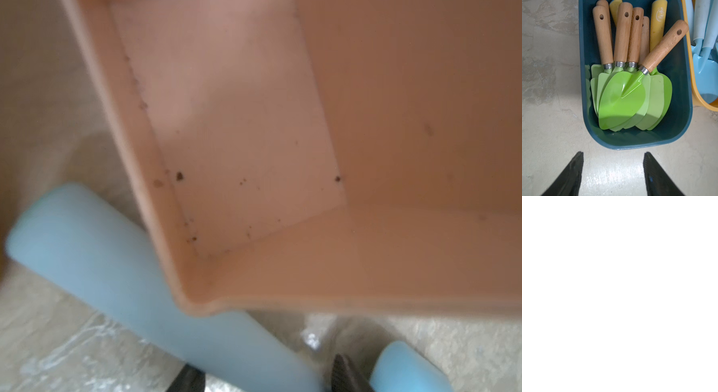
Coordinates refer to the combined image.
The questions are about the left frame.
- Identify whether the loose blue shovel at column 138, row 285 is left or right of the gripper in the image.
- left
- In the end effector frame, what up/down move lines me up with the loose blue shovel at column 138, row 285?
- up: 3.9 cm
